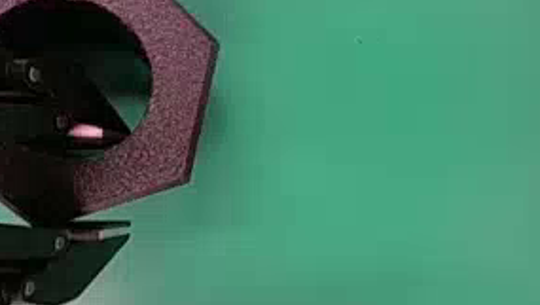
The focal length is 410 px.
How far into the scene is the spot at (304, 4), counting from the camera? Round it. Approximately 23cm
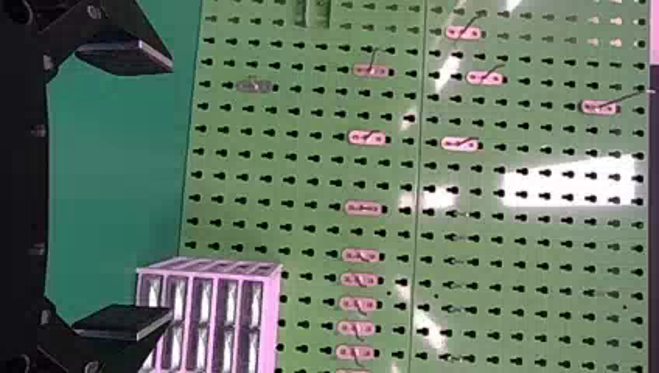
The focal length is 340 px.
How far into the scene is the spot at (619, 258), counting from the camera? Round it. Approximately 70cm
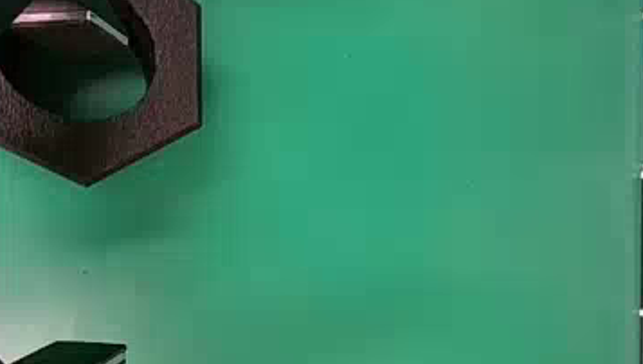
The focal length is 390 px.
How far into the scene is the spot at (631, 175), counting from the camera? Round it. Approximately 42cm
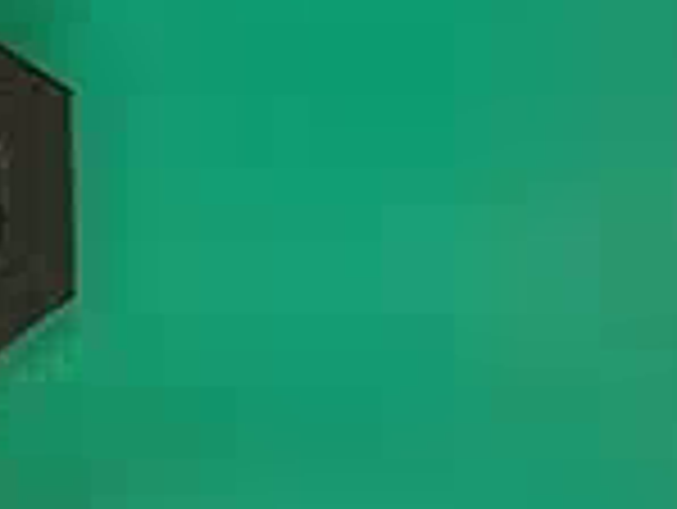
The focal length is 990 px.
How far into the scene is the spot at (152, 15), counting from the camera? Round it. Approximately 30cm
